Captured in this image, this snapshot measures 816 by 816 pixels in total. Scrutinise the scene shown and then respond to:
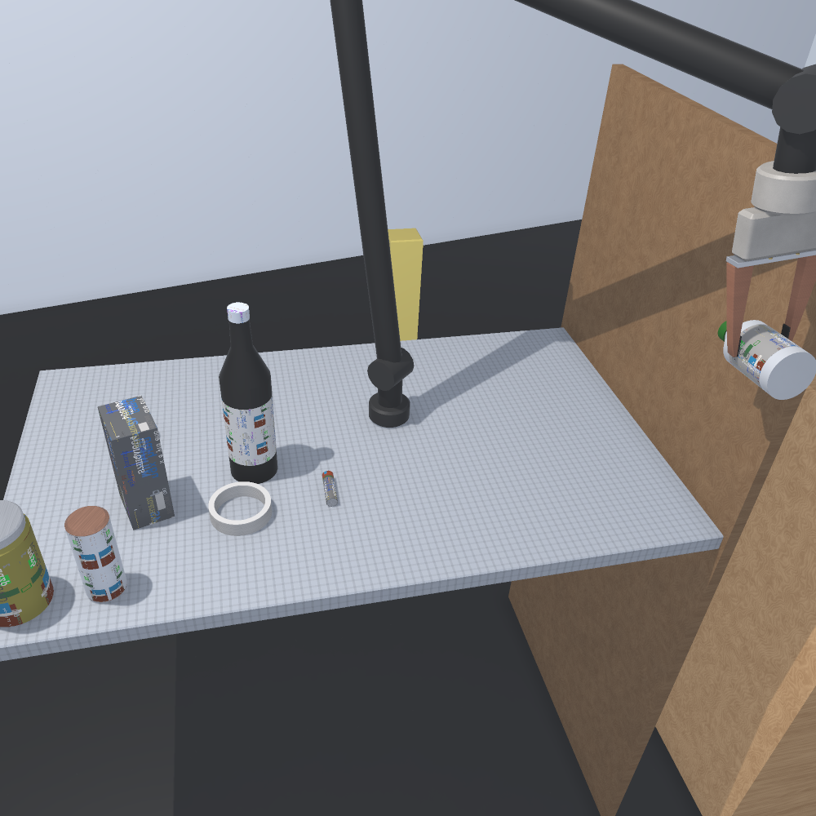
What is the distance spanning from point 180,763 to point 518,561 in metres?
1.151

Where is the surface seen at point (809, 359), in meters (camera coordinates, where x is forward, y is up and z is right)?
(0.856, 0.056, 0.461)

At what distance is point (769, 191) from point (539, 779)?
58.50 inches

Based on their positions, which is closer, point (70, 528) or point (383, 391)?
point (70, 528)

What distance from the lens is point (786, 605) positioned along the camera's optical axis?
1.369 metres

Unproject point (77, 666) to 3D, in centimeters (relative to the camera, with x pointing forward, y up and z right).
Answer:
(195.7, -67.9, -86.7)

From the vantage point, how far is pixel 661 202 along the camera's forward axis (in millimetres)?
1226

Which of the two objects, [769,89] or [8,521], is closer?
[769,89]

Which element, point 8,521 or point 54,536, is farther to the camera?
point 54,536

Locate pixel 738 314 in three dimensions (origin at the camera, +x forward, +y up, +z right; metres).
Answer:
(0.874, 0.110, 0.388)

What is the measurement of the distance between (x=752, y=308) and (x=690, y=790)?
1280 millimetres

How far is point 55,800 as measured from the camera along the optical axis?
5.518 feet

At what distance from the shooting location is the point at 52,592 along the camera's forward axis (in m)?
0.994

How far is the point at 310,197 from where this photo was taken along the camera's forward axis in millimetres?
3705

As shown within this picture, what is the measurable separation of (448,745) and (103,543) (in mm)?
1208

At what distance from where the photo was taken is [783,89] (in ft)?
2.439

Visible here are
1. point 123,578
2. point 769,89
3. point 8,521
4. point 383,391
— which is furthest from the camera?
point 383,391

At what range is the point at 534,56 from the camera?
150.31 inches

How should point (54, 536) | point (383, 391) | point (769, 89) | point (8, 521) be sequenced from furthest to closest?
point (383, 391), point (54, 536), point (8, 521), point (769, 89)

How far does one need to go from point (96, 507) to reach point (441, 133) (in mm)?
3312

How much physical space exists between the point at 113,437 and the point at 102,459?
0.250m

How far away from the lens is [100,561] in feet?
3.119

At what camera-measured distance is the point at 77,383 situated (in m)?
1.391
